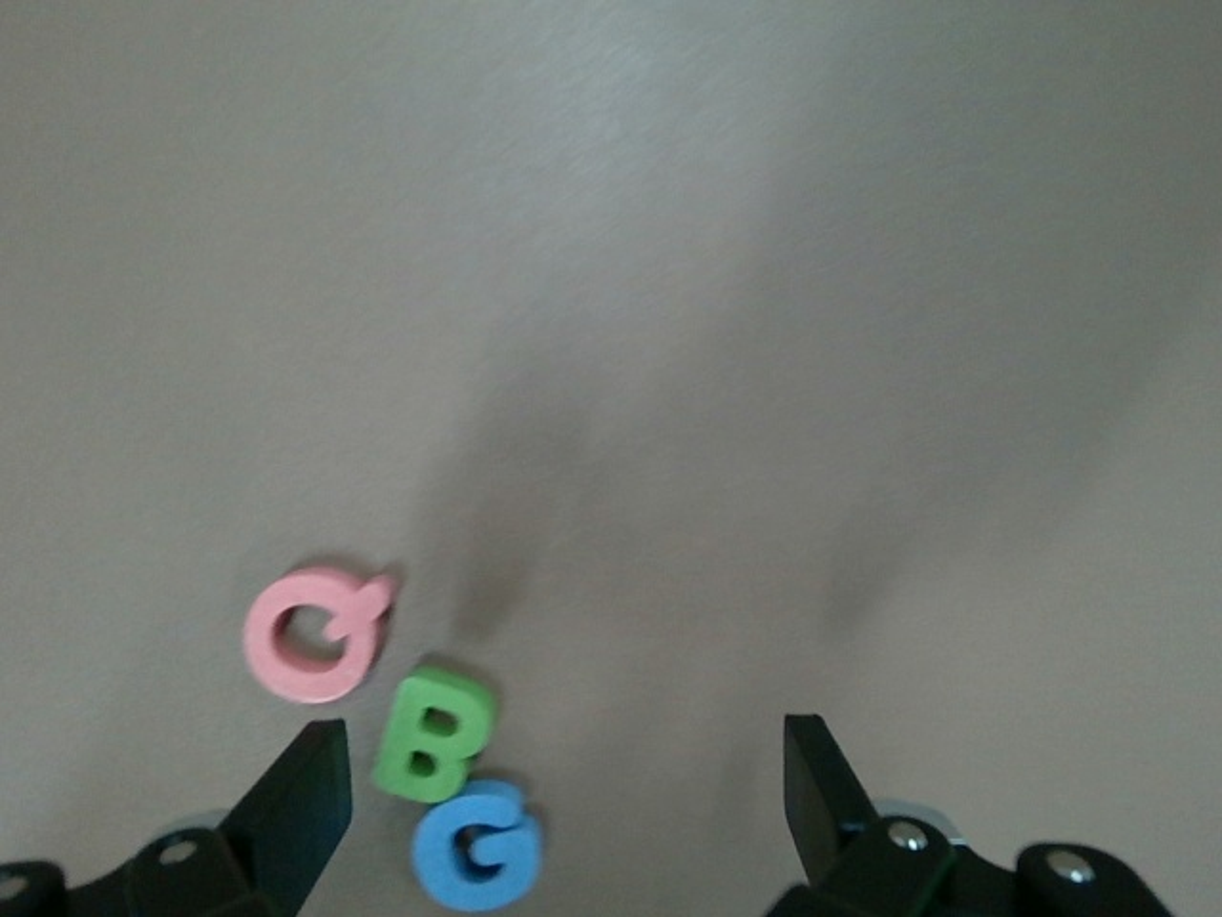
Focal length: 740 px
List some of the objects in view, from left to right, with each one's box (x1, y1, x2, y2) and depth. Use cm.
1. pink letter Q: [244, 567, 395, 703]; 17.9 cm
2. green letter B: [372, 667, 496, 804]; 18.8 cm

